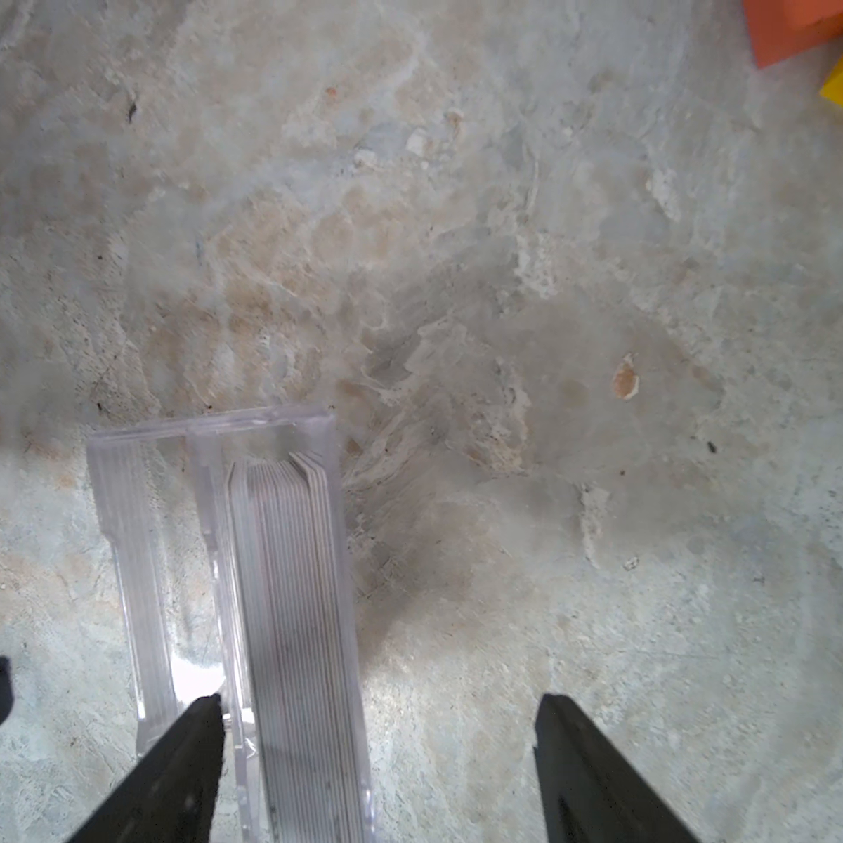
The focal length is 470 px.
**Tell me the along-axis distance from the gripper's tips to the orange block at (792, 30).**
Around 3.7 inches forward.

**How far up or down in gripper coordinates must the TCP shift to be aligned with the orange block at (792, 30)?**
It's 4.9 inches up in the gripper's frame.

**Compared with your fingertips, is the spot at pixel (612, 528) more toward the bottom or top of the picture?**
The spot at pixel (612, 528) is nearer the top of the picture than the fingertips.

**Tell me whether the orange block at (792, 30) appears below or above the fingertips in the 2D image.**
In the 2D image, the orange block at (792, 30) is above the fingertips.

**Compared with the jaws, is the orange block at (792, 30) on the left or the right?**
Right, as far as I can tell.

